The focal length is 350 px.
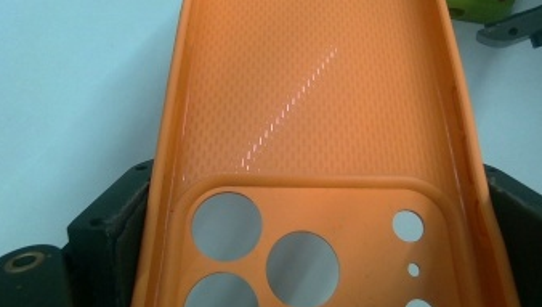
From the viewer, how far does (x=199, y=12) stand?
0.333 feet

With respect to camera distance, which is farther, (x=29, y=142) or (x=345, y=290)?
(x=29, y=142)

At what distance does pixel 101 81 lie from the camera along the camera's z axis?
18.3 centimetres

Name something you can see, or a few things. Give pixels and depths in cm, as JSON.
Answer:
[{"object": "case", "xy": [316, 82], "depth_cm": 9.3}]

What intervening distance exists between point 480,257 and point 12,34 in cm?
23.5

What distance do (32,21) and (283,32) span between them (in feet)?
0.553

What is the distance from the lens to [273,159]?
0.272 ft

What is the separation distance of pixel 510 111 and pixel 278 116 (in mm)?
167

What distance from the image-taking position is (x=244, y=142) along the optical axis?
85 mm

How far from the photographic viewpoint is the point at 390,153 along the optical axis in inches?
3.29

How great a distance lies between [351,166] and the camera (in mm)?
82

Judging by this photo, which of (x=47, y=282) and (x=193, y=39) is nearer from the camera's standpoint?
(x=47, y=282)

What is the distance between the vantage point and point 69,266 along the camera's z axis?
6.4cm

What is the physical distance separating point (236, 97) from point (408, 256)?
0.182ft

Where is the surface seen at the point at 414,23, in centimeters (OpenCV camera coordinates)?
(4.2, -3.8, 10.1)

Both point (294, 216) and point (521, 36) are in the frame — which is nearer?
point (294, 216)

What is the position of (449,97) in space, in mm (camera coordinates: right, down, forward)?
(47, -15, 90)

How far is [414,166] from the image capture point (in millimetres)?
82
